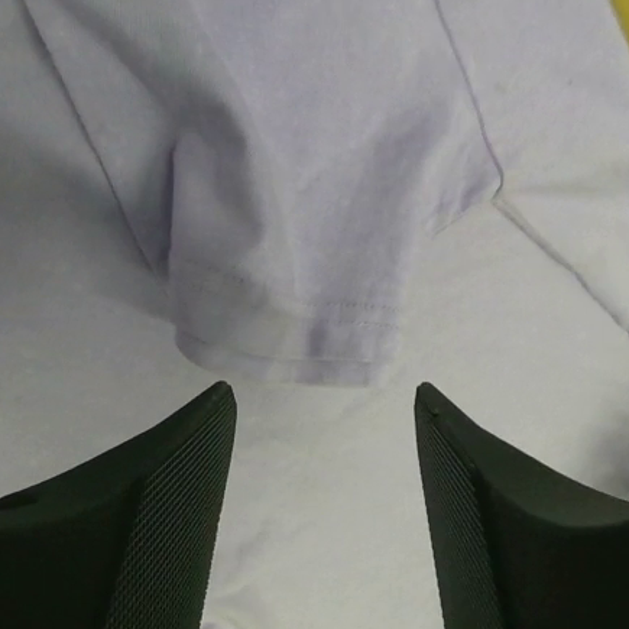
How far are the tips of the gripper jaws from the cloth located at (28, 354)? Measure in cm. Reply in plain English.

9.8 cm from the fingertips.

